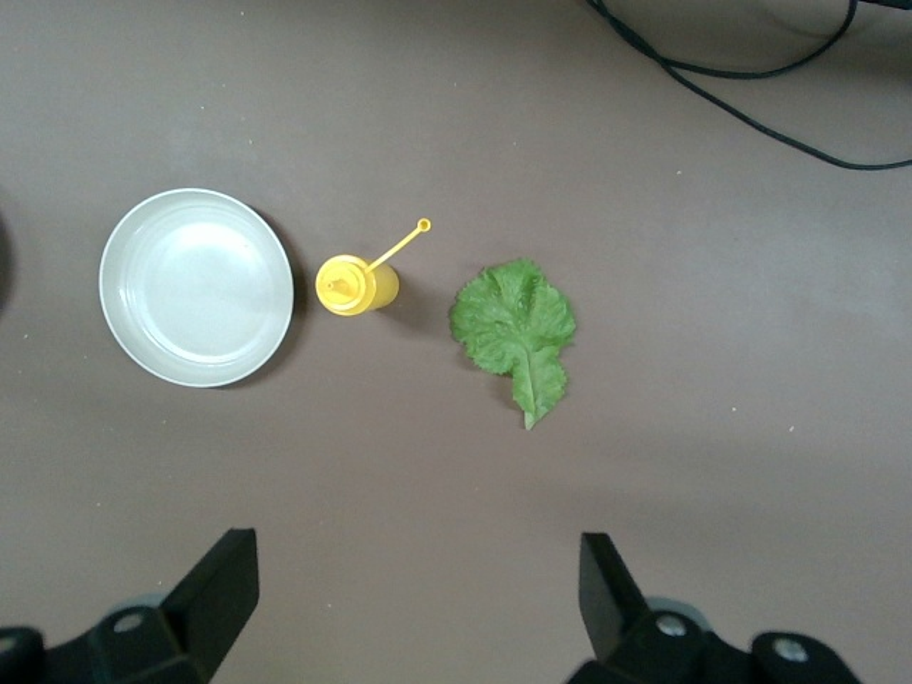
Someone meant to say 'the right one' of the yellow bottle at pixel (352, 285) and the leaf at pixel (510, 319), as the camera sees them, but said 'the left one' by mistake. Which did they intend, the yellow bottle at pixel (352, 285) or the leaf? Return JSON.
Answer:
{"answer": "the leaf"}
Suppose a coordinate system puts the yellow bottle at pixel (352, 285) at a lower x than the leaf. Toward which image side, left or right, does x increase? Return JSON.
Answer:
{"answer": "right"}
